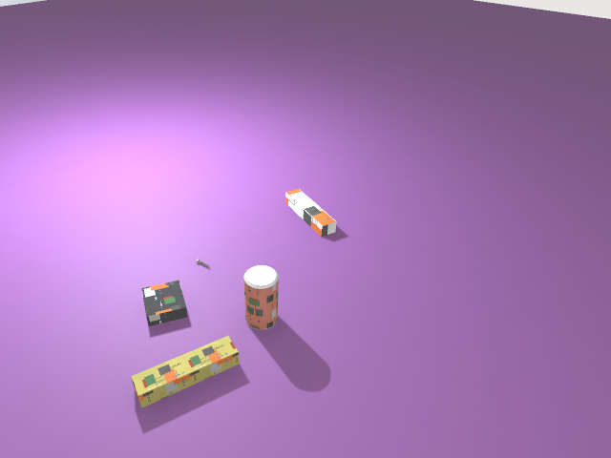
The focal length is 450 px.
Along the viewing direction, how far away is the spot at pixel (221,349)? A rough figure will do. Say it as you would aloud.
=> eighty-two centimetres
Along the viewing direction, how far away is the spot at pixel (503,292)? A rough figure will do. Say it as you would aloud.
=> one hundred three centimetres
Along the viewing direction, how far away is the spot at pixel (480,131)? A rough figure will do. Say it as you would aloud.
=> one hundred seventy-nine centimetres
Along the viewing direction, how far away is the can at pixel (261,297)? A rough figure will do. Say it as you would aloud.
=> eighty-five centimetres
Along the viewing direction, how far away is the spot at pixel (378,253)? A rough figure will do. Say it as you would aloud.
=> one hundred twelve centimetres
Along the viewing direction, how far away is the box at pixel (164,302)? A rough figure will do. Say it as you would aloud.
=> ninety-one centimetres
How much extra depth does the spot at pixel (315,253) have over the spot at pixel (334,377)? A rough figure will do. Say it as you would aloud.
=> twenty-nine centimetres
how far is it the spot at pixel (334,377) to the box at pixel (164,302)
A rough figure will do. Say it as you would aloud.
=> thirty-seven centimetres
